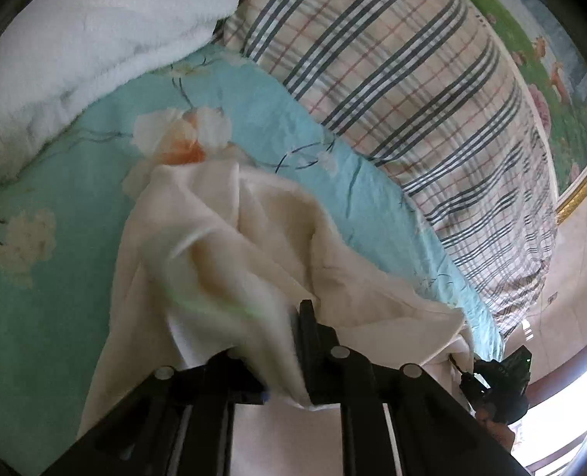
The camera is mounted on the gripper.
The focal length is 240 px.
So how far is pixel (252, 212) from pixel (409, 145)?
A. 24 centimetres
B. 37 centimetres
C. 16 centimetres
A. 24 centimetres
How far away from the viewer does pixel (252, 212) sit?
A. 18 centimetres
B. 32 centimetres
A. 18 centimetres
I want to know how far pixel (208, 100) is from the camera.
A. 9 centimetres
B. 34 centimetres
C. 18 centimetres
C. 18 centimetres
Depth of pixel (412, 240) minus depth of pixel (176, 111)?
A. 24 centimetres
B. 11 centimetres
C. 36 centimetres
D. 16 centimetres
D. 16 centimetres
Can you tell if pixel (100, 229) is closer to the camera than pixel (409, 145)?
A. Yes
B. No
A. Yes
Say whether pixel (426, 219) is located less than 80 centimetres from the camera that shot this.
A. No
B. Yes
B. Yes
